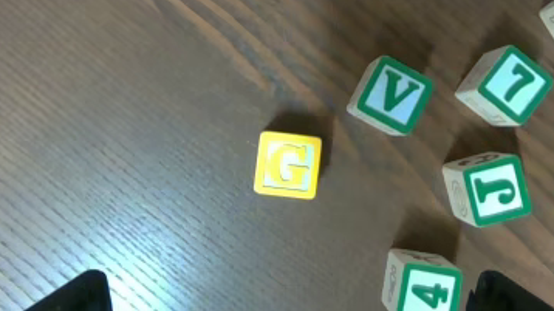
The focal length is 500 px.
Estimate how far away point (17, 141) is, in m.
0.269
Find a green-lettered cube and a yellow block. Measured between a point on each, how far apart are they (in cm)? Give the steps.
Green-lettered cube: at (423, 282), depth ≈ 24.6 cm
Yellow block: at (288, 161), depth ≈ 24.4 cm
Difference in the image plane ≈ 8.9 cm
Depth difference = 24.6 - 24.4 = 0.2 cm
Straight-line distance = √(difference in the image plane² + depth difference²) = √(8.9² + 0.2²) = 8.9 cm
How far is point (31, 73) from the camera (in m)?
0.270
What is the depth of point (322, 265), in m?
0.274
